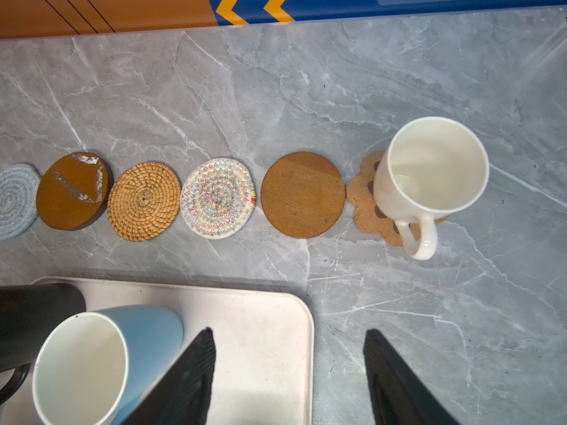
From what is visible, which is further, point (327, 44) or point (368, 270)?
point (327, 44)

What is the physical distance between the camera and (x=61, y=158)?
368mm

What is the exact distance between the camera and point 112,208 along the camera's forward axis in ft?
1.134

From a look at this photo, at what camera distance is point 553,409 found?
238mm

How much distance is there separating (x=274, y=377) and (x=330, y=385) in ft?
0.210

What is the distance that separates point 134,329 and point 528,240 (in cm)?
43.1

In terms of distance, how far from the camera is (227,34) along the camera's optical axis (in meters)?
0.393

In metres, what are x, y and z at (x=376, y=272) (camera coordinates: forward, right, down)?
(0.287, 0.112, 0.068)

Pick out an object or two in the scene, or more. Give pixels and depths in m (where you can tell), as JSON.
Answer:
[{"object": "paw-shaped coaster", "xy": [361, 198], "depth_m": 0.301}, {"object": "cream-white cup", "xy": [433, 173]}]

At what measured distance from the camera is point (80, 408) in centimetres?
21.3

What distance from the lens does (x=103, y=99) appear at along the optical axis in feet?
1.300

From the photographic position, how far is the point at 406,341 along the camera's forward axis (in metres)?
0.268

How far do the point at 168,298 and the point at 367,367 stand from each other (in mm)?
285

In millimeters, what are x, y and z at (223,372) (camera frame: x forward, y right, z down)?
(285, -69, 173)

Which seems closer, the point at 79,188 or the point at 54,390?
the point at 54,390

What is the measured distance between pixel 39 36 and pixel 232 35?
1.295ft

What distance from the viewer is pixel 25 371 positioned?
0.302 m

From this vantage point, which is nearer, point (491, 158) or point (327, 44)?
point (491, 158)
